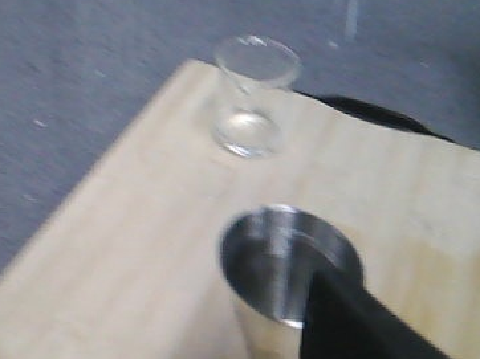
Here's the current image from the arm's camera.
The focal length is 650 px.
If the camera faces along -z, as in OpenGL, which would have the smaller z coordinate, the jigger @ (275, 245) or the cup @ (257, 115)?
the cup

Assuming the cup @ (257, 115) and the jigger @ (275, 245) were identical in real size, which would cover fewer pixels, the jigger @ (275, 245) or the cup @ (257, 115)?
the cup

